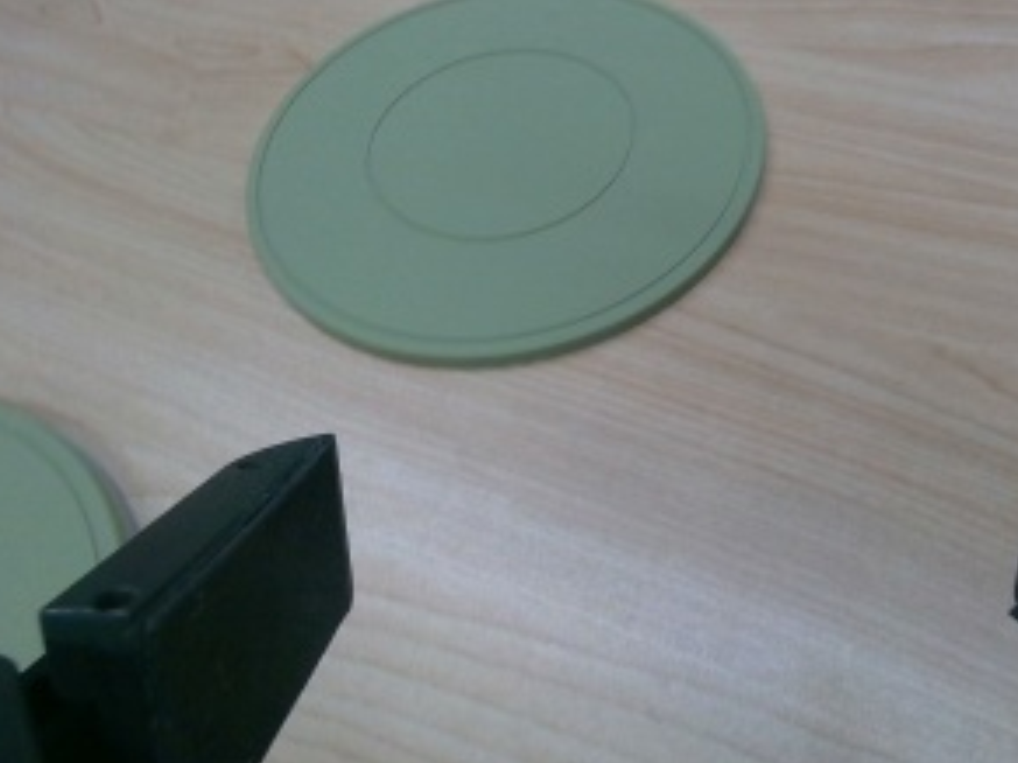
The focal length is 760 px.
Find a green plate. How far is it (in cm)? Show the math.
Location: (509, 176)
Endpoints: (253, 180), (760, 180)
Apparent size = 760 - 253 = 507 px
Real size ≈ 15.8 cm
Depth = focal length * real size / apparent size = 760 * 15.8 / 507 = 23.7 cm
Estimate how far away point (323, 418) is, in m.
0.198
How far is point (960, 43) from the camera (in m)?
0.246
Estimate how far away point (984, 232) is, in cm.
20.9
